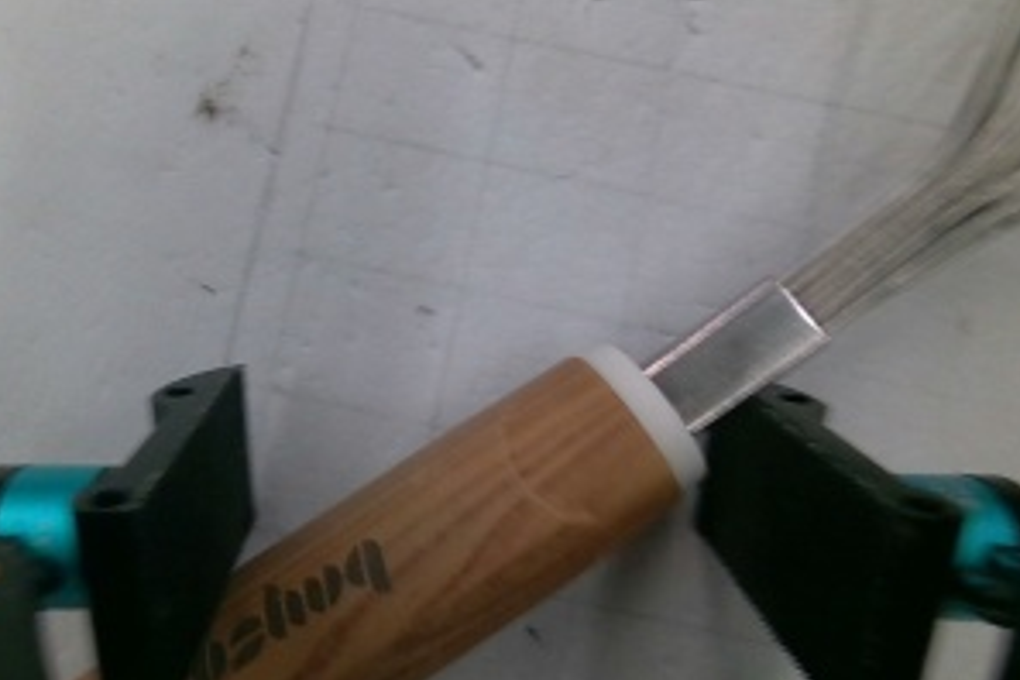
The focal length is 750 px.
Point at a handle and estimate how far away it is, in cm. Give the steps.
Location: (396, 582)
Edge pixels: (320, 520), (425, 677)
Span in the image = √((425 - 320)² + (677 - 520)²) = 189 px
Real span ≈ 2.1 cm
Depth = focal length × real span / span in the image = 750 × 2.1 / 189 = 8.3 cm
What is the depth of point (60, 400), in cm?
10.8
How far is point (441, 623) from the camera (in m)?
0.081
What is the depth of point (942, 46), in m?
0.112
